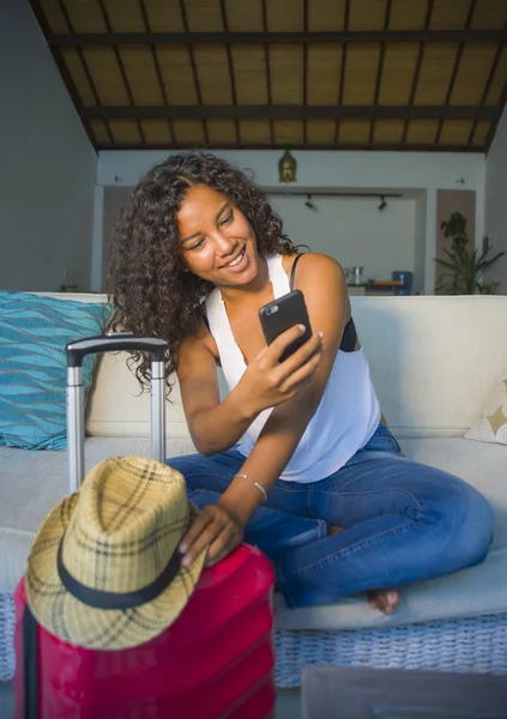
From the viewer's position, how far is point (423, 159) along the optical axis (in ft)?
22.5

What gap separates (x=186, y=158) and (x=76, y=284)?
18.0 feet

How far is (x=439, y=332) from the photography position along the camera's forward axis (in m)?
1.75

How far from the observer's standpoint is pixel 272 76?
5.84 metres

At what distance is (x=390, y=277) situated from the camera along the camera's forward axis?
7570mm

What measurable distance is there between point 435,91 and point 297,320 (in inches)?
237

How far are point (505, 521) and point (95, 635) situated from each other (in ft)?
2.75

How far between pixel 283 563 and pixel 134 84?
19.5ft

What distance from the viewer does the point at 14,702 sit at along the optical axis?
0.65 meters

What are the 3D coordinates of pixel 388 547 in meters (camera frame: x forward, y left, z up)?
(0.92, -0.21, -0.29)

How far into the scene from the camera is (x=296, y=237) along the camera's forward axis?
25.3ft

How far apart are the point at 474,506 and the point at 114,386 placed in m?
1.11

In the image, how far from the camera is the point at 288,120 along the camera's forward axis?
6348 mm

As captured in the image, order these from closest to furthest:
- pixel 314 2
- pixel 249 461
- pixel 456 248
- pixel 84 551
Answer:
pixel 84 551
pixel 249 461
pixel 314 2
pixel 456 248

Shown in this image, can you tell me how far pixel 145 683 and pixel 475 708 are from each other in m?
0.31

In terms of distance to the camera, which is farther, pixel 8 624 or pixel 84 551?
pixel 8 624

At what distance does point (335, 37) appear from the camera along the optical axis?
5.34m

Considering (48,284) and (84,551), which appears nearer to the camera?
(84,551)

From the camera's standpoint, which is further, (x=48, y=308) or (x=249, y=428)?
(x=48, y=308)

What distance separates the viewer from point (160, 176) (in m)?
1.13

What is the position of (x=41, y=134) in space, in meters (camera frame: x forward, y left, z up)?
(5.29, 1.87, 1.98)

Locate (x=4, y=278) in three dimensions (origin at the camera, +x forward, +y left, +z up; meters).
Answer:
(4.69, 1.95, 0.63)

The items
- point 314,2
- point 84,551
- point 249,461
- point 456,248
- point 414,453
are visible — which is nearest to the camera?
point 84,551
